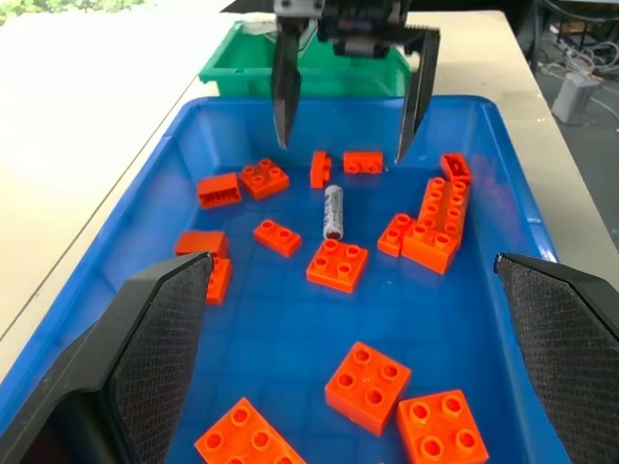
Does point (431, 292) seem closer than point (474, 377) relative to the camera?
No

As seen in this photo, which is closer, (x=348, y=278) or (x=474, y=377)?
(x=474, y=377)

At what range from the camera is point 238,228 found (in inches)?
11.58

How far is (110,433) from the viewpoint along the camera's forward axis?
58 mm

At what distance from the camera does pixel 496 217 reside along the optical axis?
24.1cm

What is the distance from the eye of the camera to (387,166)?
328 millimetres

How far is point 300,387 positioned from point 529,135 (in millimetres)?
297

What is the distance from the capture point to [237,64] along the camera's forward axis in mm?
378

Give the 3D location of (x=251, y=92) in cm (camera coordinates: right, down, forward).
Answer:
(-4.5, -10.9, 32.4)

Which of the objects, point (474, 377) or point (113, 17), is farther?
point (113, 17)

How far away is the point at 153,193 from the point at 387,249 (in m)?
0.151

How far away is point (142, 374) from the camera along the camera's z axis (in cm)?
6.4

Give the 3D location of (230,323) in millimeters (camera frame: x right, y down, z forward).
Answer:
(-46, 53, 240)

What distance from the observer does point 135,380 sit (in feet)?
0.204

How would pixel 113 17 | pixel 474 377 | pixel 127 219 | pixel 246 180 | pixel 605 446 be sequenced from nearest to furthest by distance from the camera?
pixel 605 446 → pixel 474 377 → pixel 127 219 → pixel 246 180 → pixel 113 17

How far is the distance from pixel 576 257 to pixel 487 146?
3.55 inches

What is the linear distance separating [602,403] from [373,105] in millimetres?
266

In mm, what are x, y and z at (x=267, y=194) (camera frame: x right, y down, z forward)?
(-32, -28, 314)

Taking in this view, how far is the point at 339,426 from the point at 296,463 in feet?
0.092

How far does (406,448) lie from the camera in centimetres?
18.3

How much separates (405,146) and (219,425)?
18.7cm

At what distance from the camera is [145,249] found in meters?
0.248

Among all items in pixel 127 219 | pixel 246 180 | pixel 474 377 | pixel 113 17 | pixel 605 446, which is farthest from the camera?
pixel 113 17
